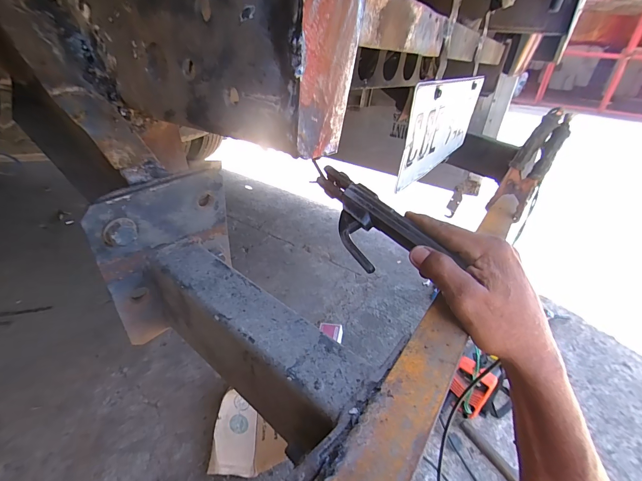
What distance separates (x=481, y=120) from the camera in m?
1.388

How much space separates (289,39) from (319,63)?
0.024 m

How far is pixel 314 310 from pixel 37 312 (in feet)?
3.236

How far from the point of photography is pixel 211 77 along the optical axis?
8.53 inches

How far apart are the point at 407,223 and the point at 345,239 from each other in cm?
6.3

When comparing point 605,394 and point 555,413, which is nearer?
point 555,413

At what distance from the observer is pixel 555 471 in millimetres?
248

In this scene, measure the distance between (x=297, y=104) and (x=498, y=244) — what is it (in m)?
0.186

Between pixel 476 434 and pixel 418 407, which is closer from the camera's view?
pixel 418 407

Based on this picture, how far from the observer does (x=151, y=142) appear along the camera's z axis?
338 millimetres

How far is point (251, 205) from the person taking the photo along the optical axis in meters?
1.927

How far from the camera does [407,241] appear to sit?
0.974 feet

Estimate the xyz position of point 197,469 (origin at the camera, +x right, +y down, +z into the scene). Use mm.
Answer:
(-293, 542, 749)

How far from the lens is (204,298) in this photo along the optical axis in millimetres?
266

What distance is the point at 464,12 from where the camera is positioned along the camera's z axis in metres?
0.465

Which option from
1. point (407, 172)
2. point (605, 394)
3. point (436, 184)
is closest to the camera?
point (407, 172)

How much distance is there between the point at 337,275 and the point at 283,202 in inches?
30.43

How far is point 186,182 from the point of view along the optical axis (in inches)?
11.74

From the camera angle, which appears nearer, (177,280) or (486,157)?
(177,280)

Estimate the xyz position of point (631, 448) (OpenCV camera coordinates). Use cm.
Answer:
(87.4, 58.7, 89.3)

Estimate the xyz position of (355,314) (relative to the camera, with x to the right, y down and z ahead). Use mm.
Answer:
(134, 286, 1229)

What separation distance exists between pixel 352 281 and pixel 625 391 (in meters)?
0.983

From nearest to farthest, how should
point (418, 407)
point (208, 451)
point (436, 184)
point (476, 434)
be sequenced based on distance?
point (418, 407), point (208, 451), point (476, 434), point (436, 184)
